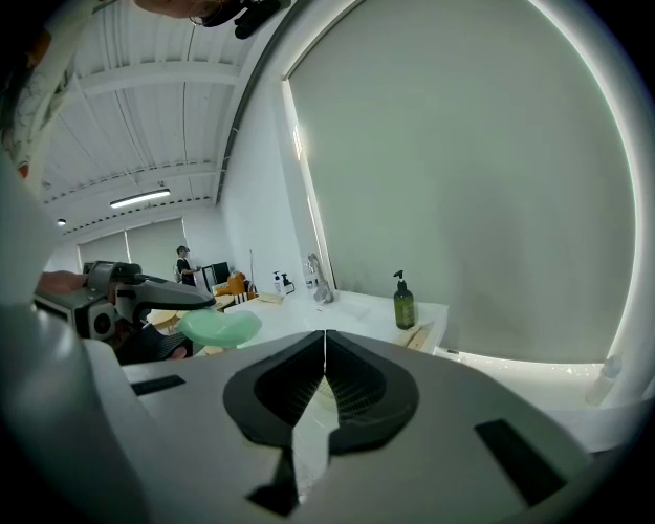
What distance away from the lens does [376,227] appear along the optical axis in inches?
29.69

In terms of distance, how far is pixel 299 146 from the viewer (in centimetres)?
97.9

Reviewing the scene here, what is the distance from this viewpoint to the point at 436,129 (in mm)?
412

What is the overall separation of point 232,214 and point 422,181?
9.210ft

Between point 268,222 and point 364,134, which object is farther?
point 268,222

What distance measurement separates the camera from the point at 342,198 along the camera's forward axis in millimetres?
868

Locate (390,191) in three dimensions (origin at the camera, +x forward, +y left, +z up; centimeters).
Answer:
(64.5, -28.1, 31.4)

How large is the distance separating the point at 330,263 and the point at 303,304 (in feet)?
1.228

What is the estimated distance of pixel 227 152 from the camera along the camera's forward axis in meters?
1.943

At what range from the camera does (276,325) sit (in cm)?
72.0

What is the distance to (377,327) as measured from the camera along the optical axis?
50.1 cm

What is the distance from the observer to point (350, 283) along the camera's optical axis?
100.0 centimetres

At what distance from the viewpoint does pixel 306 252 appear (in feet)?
3.336

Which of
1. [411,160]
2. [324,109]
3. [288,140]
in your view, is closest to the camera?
[411,160]

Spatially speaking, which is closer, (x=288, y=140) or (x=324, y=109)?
(x=324, y=109)

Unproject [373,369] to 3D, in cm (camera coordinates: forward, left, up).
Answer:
(6.6, -2.2, -5.1)

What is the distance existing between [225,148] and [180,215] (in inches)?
112.84

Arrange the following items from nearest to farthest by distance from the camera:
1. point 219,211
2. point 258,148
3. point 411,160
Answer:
point 411,160
point 258,148
point 219,211

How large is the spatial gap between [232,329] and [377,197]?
754mm

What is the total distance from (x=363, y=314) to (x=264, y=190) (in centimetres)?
119.1

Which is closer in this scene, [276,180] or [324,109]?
[324,109]

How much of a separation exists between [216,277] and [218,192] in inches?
81.02

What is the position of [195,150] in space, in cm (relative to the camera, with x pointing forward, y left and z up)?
(174.9, 211.0, 176.4)
